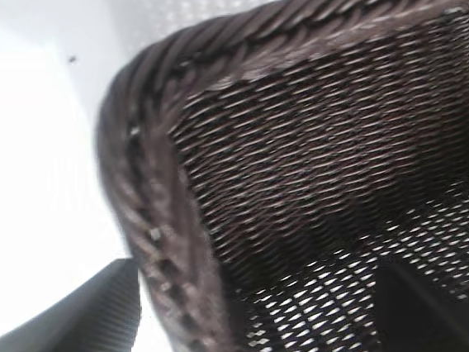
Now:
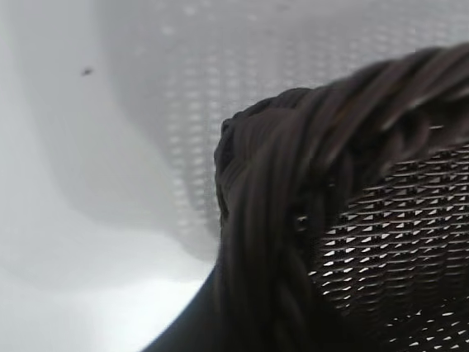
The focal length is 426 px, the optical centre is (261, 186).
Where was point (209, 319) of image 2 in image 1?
on the gripper
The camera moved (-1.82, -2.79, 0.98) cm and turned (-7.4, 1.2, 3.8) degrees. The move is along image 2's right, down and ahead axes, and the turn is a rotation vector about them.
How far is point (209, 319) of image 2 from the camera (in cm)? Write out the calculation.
Same point in image 1: it moves with the camera, so can't triangulate
Depth by eye ≈ 8.4 cm
